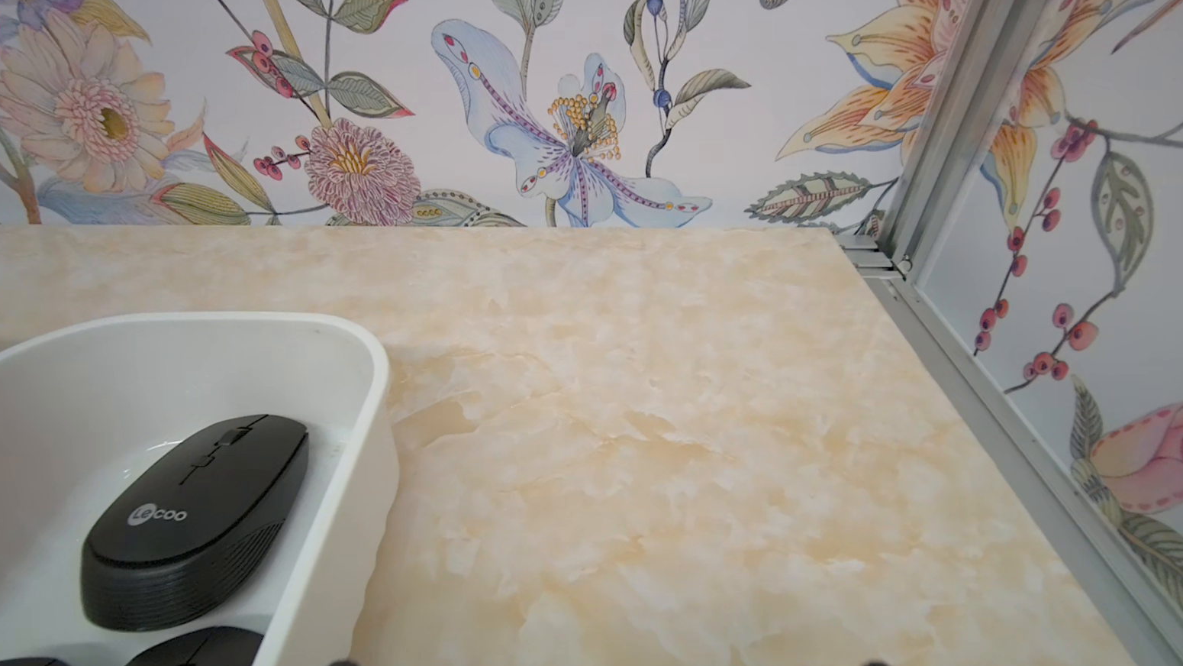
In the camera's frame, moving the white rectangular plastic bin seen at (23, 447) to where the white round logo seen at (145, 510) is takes 0.070 m to the right, 0.021 m down and 0.020 m back.
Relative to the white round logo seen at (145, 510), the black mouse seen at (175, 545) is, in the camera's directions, 0.018 m to the right, 0.011 m down and 0.007 m back.
